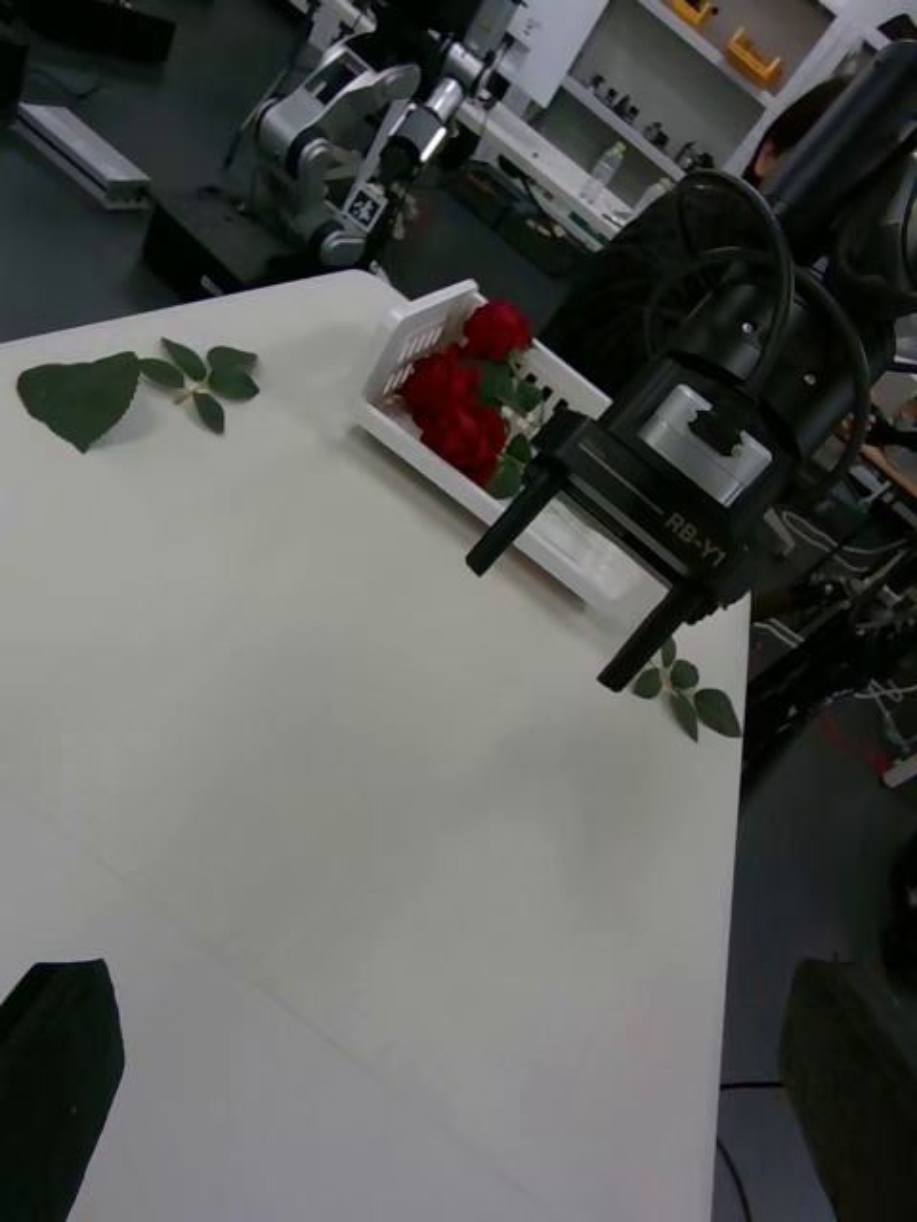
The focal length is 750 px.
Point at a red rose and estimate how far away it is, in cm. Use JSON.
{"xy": [495, 329], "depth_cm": 83.3}
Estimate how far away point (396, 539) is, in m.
0.69
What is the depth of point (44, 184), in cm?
224.6
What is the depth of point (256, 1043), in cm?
35.5
